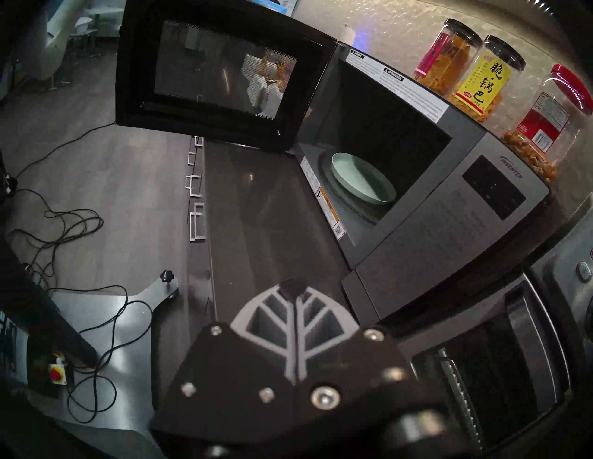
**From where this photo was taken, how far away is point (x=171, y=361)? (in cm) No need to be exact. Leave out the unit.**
84

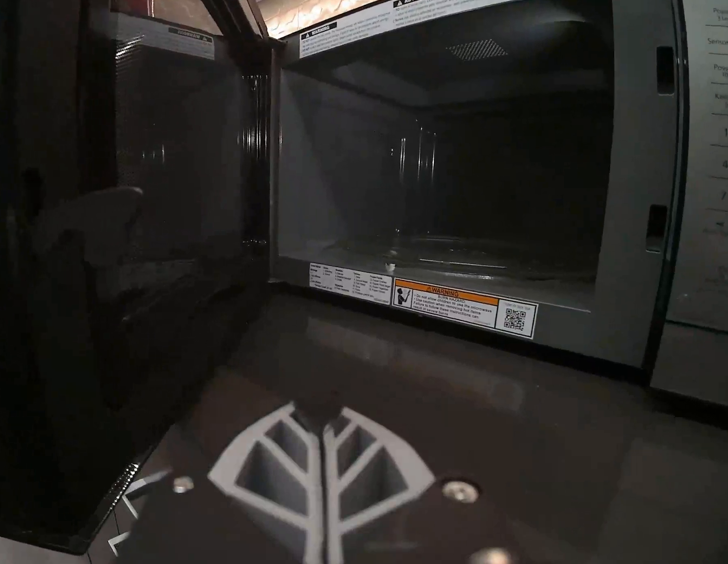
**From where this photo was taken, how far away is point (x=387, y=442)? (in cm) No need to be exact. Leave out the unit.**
9

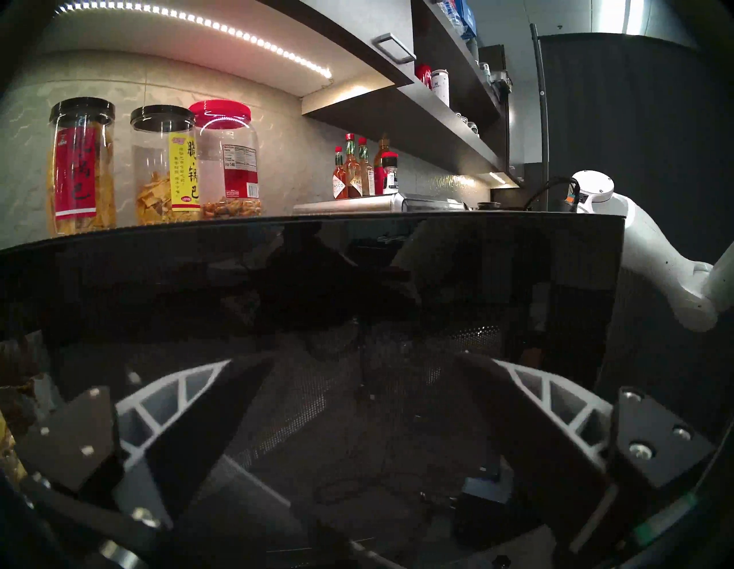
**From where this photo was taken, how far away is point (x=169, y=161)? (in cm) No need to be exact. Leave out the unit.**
35

